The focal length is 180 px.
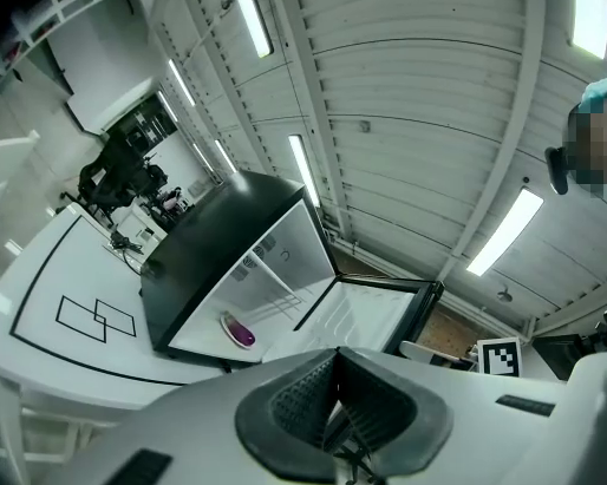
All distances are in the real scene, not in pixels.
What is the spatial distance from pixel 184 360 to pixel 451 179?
2.312 metres

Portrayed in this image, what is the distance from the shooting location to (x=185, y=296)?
318 mm

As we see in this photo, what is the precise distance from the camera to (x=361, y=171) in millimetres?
2331

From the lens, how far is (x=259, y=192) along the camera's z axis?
1.472 ft

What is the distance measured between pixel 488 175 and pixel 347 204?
86.39 inches

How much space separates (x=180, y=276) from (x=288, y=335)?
0.393 metres

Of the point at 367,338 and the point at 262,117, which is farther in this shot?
the point at 262,117

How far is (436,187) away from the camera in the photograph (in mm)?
1640

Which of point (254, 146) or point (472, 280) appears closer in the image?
point (472, 280)

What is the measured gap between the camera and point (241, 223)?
39.2 cm

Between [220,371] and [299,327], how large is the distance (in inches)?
11.41

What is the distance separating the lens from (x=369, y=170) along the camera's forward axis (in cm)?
222.2

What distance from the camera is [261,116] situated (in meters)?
2.905

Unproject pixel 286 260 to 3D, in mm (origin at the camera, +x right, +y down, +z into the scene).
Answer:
(-74, 74, 762)

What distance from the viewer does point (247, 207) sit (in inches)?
16.70

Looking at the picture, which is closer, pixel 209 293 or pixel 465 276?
pixel 209 293

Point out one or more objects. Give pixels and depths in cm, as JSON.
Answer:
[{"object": "small black fridge", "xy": [210, 253], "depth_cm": 36.8}, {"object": "purple eggplant", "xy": [239, 331], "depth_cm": 54.1}]

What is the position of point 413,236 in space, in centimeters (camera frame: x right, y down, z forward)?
(166.5, -12.1, 240.4)
